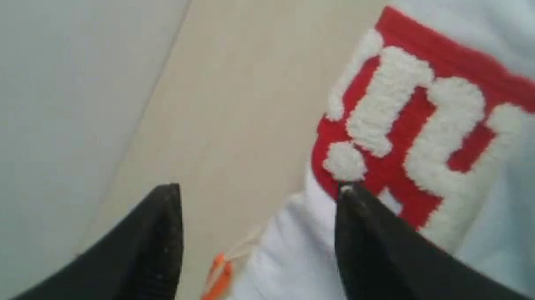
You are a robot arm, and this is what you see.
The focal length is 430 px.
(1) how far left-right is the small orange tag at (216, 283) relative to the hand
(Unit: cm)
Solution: left by 2.8
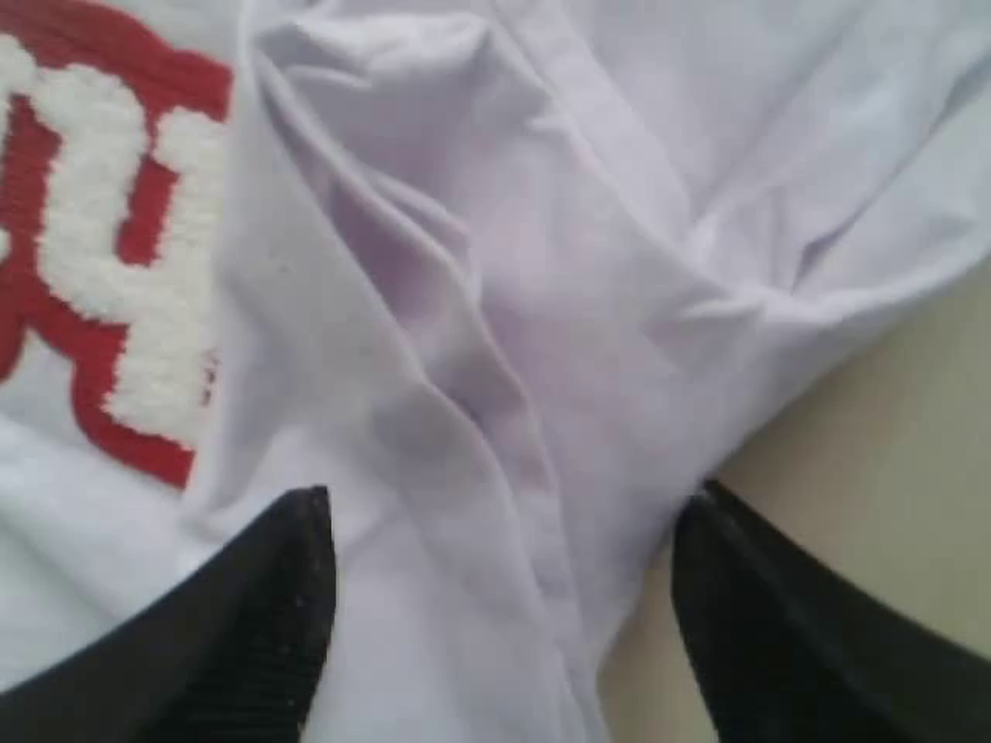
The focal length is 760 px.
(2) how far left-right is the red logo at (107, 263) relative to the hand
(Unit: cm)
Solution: left by 7.7
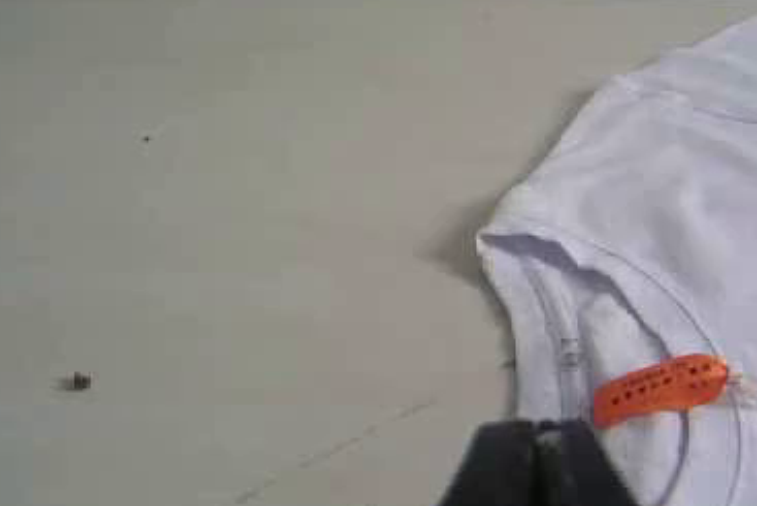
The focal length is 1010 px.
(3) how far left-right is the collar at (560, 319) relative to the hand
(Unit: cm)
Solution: right by 1.3
